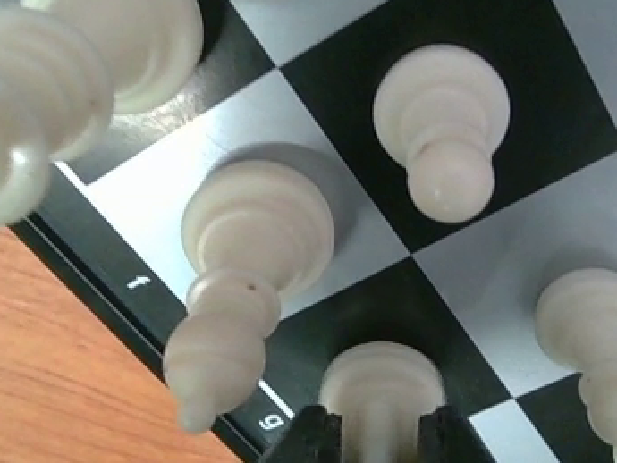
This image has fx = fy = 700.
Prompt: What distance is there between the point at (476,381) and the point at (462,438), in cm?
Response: 3.1 cm

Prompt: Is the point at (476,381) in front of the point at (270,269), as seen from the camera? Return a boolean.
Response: False

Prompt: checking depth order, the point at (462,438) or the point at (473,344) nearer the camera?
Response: The point at (462,438)

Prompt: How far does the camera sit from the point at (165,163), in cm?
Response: 9.3 cm

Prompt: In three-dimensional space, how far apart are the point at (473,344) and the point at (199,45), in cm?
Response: 5.8 cm

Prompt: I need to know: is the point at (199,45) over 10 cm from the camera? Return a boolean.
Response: False

